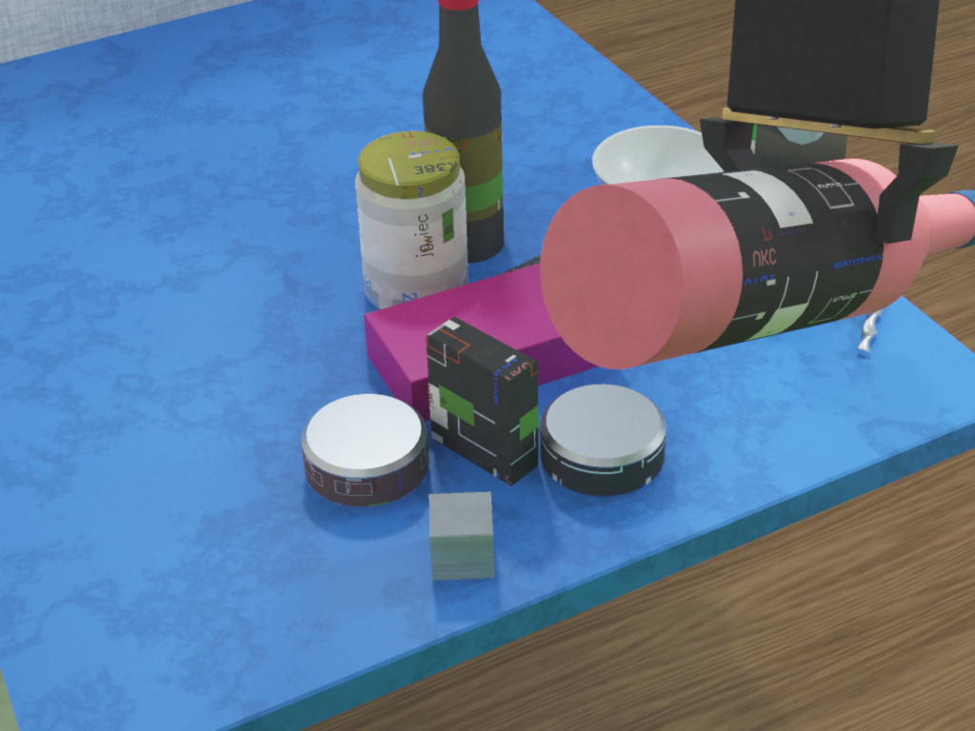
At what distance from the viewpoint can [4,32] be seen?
63.48 inches

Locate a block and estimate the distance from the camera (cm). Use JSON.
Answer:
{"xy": [461, 536], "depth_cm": 105.3}

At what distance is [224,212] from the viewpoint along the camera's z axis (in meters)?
1.415

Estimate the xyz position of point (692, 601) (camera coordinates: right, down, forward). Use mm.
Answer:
(259, 297, 2135)

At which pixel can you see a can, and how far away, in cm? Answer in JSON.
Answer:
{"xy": [603, 441], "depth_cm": 112.5}

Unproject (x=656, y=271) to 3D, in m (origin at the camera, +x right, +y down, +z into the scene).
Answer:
(0.067, -0.037, 0.675)

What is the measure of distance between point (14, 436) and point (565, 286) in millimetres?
615

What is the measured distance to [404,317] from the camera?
1.229 m

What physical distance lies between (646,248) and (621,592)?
46.6cm

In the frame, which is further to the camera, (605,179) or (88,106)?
(88,106)

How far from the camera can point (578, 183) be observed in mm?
1438

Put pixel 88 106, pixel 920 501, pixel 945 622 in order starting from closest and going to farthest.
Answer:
1. pixel 88 106
2. pixel 945 622
3. pixel 920 501

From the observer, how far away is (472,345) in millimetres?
1115

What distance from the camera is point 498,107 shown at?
1282mm

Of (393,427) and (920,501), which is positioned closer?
(393,427)

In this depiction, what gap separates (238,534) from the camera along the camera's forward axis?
1.114 meters

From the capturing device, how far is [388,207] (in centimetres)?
122.8

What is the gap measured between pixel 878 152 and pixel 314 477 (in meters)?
2.043

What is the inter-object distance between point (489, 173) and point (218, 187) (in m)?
0.271
